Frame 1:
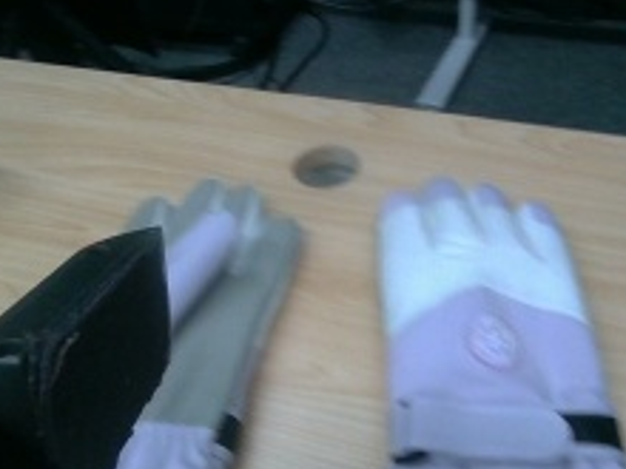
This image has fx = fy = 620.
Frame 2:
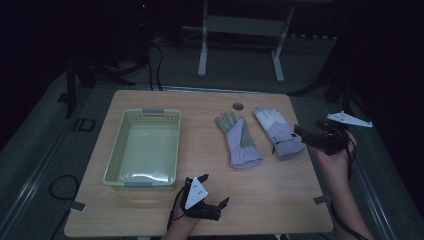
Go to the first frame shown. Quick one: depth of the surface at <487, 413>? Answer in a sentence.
The estimated depth of the surface at <487, 413> from the camera is 26 centimeters.
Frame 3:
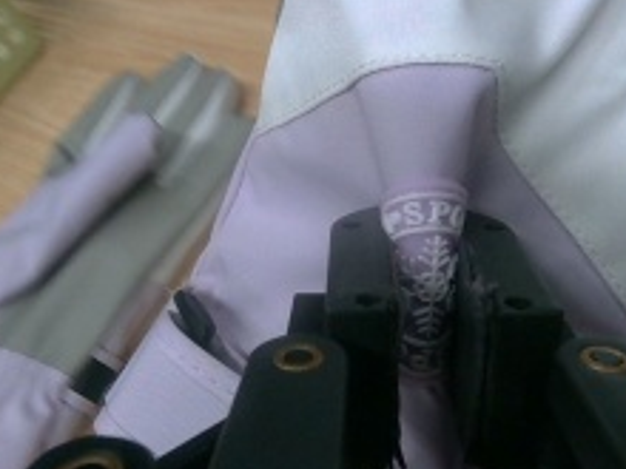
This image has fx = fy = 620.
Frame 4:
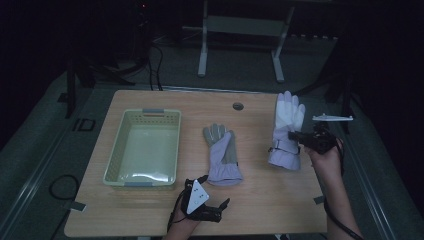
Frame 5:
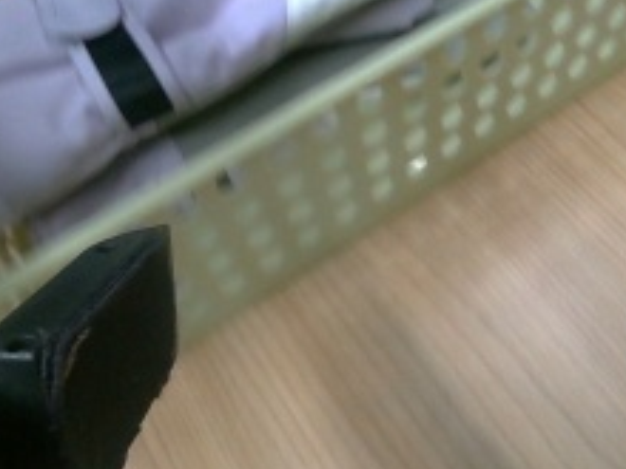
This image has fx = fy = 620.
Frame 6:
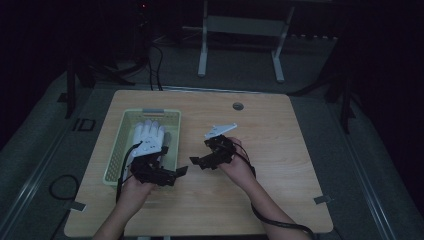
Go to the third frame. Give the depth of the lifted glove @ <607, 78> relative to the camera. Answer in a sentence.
The distance between the lens and the lifted glove @ <607, 78> is 11 centimeters.
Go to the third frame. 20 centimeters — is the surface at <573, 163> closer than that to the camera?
yes
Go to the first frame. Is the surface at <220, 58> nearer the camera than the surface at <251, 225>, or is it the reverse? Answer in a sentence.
Of the surface at <220, 58> and the surface at <251, 225>, the lower depth value goes to the surface at <251, 225>.
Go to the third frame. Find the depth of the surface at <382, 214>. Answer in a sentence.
The photo places the surface at <382, 214> at a depth of 10 centimeters.
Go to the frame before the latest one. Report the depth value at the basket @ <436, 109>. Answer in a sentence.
Along the camera's viewing axis, the basket @ <436, 109> is 19 centimeters out.
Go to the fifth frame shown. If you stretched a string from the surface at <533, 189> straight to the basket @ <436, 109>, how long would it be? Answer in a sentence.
The vector from the surface at <533, 189> to the basket @ <436, 109> has a length of 6 centimeters.
